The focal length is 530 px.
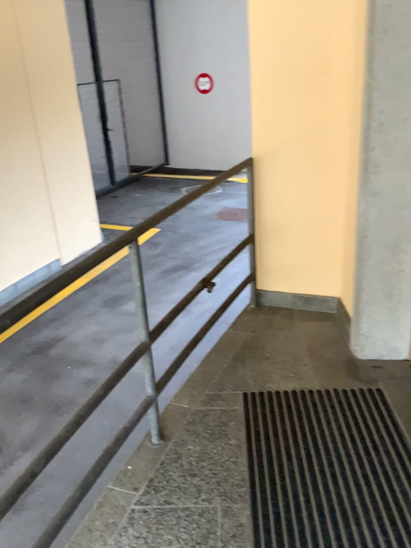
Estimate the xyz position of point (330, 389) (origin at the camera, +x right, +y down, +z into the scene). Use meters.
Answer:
(0.59, 0.54, 2.50)

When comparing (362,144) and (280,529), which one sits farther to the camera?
(362,144)

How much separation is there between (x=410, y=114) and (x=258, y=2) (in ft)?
3.57

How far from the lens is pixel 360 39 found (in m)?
2.61

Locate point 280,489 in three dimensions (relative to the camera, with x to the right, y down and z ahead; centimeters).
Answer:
(27, 79, 194)

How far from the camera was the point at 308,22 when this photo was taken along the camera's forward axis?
106 inches

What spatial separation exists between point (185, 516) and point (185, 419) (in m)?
0.55

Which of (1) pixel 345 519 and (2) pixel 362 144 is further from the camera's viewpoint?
(2) pixel 362 144

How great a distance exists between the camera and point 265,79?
2.86 m

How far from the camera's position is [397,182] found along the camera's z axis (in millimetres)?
2315

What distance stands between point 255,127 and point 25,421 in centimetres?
260

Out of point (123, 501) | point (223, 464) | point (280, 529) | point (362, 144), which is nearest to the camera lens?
point (280, 529)

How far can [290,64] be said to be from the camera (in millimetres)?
2797

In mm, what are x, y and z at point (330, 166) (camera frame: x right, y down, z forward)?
(687, -588, 2926)

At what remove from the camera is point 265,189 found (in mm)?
3095

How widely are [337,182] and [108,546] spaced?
6.95ft

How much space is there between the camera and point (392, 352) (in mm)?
2657

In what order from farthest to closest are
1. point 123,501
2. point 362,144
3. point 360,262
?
point 360,262 > point 362,144 > point 123,501

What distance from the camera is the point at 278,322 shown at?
10.4 feet

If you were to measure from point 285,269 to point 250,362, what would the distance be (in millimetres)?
748

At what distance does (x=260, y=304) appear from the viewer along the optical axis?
3.37 m

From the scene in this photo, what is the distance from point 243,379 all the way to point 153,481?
2.50 feet

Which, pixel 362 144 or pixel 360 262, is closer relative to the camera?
pixel 362 144
